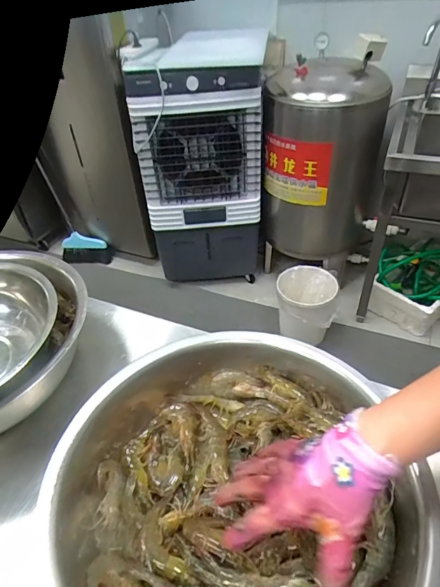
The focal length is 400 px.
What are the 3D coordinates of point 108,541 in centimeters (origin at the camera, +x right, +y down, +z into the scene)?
(-11.7, 26.0, 42.5)

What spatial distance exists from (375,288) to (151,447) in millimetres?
1351

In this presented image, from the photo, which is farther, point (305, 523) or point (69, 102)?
point (69, 102)

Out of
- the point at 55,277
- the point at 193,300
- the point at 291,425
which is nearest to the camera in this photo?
the point at 291,425

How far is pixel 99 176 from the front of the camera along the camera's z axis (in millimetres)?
1848

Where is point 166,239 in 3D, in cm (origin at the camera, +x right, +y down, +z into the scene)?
(-23.2, -23.5, 174.8)

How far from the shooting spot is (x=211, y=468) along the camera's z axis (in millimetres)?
486

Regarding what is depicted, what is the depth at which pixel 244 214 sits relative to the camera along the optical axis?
1.673m

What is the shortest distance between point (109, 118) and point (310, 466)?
163.1 cm

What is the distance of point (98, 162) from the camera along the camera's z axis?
5.916ft

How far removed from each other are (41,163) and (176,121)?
0.853 m

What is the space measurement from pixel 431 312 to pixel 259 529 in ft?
4.750

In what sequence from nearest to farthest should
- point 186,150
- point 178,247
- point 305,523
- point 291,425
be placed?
point 305,523
point 291,425
point 186,150
point 178,247

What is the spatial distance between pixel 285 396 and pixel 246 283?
1417 millimetres

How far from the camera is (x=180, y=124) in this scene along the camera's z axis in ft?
4.810

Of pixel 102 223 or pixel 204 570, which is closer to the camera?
pixel 204 570

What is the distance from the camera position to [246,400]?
21.83 inches

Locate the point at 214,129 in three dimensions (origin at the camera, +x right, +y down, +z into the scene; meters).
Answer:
(-0.022, -0.604, 1.486)

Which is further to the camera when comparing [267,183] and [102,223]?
[102,223]

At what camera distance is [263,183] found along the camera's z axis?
5.316 feet

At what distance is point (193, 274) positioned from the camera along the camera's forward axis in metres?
1.891

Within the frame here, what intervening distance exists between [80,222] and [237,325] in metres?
0.973

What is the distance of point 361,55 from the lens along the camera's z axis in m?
1.336
